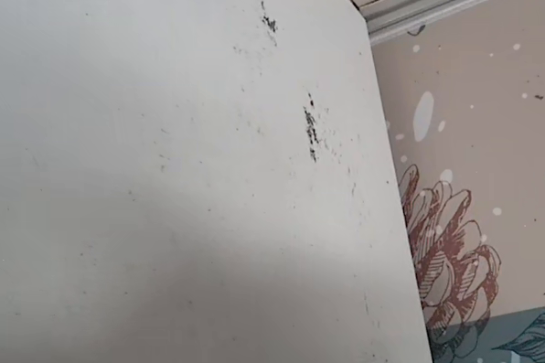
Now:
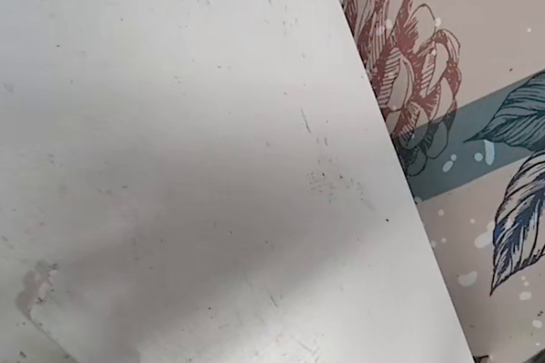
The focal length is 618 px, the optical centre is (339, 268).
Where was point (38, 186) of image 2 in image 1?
[177, 327]
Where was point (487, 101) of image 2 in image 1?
[519, 317]
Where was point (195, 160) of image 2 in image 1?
[285, 324]
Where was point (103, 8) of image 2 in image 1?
[242, 184]
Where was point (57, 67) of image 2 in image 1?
[205, 227]
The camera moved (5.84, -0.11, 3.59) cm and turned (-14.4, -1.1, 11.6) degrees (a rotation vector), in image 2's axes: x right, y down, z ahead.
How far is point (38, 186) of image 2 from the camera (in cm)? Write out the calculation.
Match in image 1: (177, 327)
Lens distortion: small
Corrected for the turn = (177, 327) rotated by (14.4, 1.1, -11.6) degrees = (189, 202)
Disparity in x = 189 - 38 = 151 px
Pixels from centre = 189 - 339 = -150 px
Depth = (focal length × move right - pixels from centre × move ahead) / disparity = (618 × 5.84 - (-150) × 3.59) / 151 = (3609.12 - (-538.5)) / 151 = 4147.62 / 151 = 27.5 cm
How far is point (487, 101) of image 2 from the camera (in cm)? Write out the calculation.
Match in image 1: (519, 317)
Lens distortion: small, but non-square pixels can throw off triangulation
Depth by eye ≈ 75.5 cm
